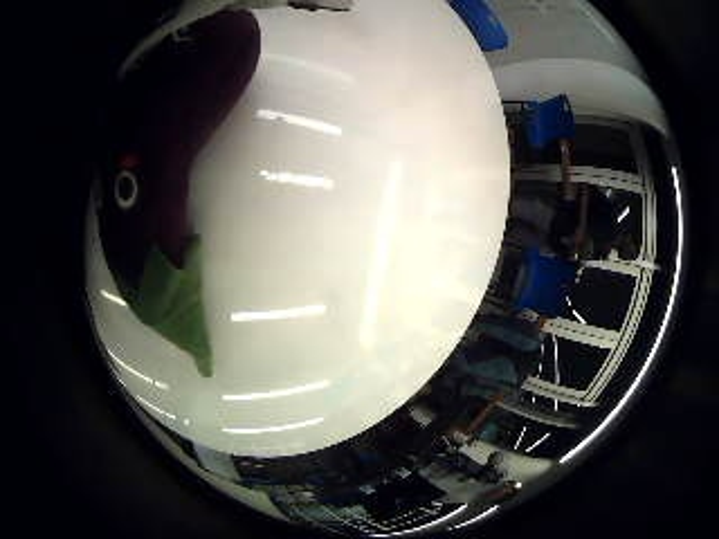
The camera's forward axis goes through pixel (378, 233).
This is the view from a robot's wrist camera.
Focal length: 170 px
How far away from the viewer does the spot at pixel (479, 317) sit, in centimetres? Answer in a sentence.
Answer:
From the viewpoint of this photo, the spot at pixel (479, 317) is 110.7 cm away.
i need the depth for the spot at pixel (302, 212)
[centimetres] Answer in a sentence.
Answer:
The depth of the spot at pixel (302, 212) is 10.3 cm.
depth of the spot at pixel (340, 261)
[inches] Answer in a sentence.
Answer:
From the viewpoint of this photo, the spot at pixel (340, 261) is 4.9 in away.
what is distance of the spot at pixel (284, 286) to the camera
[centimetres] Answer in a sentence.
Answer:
Measured from the camera, the spot at pixel (284, 286) is 10.0 cm away.
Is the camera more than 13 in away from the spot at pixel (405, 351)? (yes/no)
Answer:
no
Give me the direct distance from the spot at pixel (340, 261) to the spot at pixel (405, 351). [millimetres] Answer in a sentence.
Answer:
The vector from the spot at pixel (340, 261) to the spot at pixel (405, 351) has a length of 166 mm.
